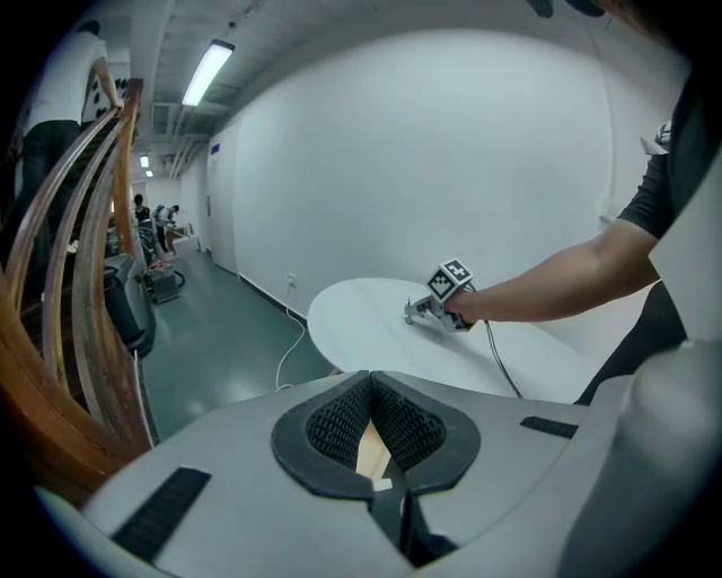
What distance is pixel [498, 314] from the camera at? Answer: 0.299 meters
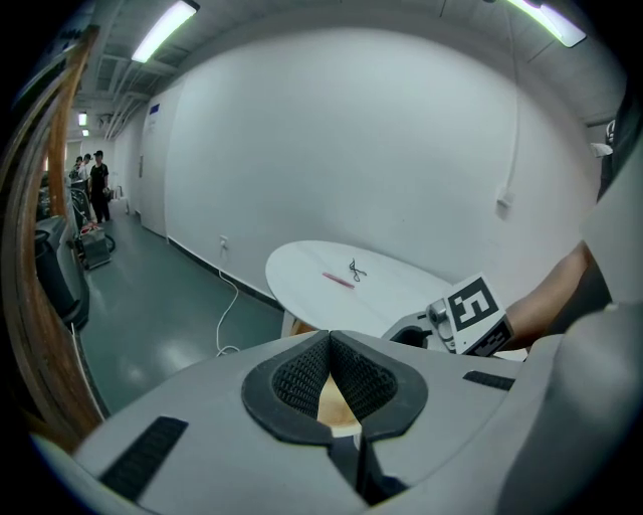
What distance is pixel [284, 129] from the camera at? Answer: 0.744 meters
